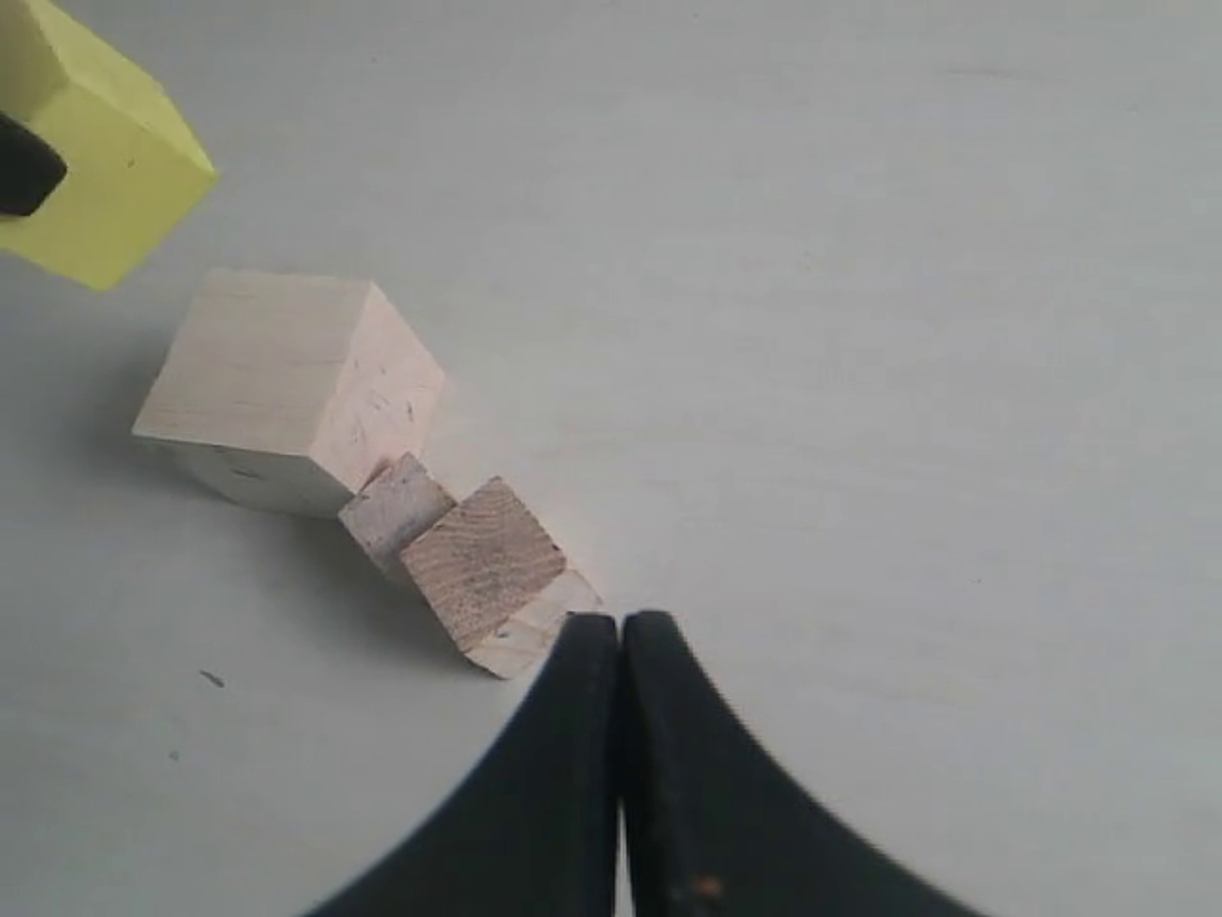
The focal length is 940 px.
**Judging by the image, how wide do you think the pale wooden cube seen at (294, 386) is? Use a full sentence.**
To fit around the pale wooden cube seen at (294, 386), the fingers should spread 4.3 inches.

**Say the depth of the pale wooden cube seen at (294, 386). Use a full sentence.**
From the viewpoint of this photo, the pale wooden cube seen at (294, 386) is 14.2 inches away.

